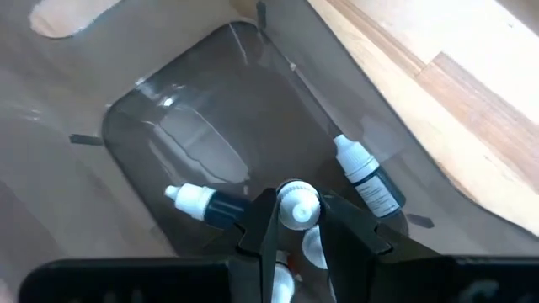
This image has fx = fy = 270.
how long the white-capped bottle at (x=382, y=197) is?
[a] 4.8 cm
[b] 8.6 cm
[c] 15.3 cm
[a] 4.8 cm
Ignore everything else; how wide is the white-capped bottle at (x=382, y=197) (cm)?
1.7 cm.
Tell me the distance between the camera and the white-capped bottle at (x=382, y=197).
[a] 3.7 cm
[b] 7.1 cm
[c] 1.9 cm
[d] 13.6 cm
[d] 13.6 cm
